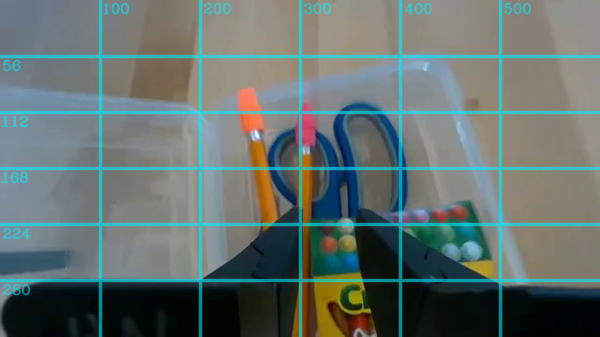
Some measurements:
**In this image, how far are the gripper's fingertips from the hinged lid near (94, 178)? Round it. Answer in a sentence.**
From the end effector fingertips to the hinged lid near (94, 178) it is 19 centimeters.

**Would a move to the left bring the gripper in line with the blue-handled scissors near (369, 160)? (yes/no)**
No

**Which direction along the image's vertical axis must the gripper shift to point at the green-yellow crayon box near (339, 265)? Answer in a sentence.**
Going by the hand-eye camera, the hand must shift toward the green-yellow crayon box near (339, 265) down.

